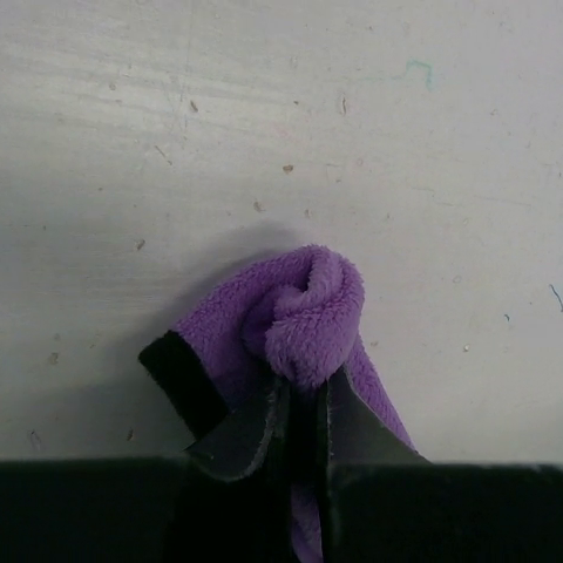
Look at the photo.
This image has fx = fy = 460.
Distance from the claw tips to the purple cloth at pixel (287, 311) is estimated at 4 centimeters.
